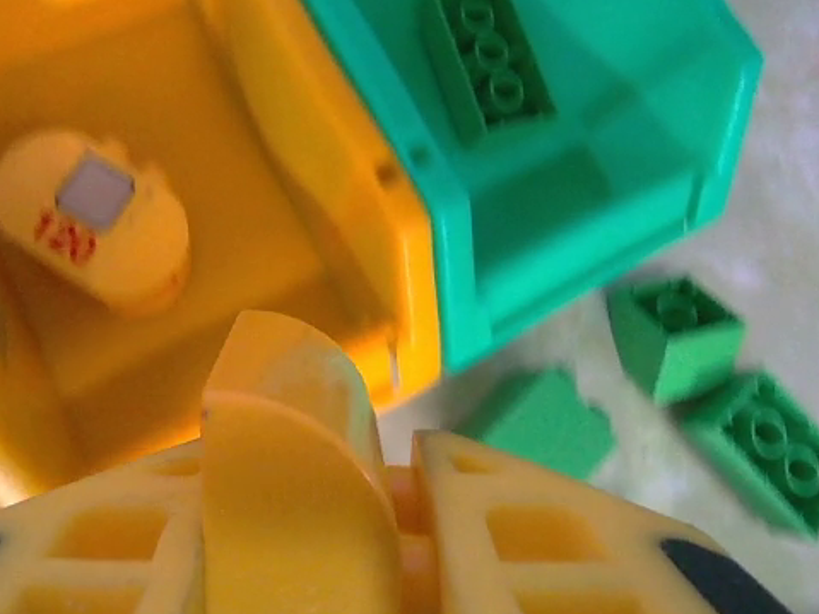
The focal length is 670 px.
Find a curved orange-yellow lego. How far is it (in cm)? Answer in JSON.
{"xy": [281, 438], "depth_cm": 6.5}
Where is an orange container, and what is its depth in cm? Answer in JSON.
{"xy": [281, 113], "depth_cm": 20.6}
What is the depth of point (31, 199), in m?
0.201
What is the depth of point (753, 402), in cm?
23.5
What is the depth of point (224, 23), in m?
0.223
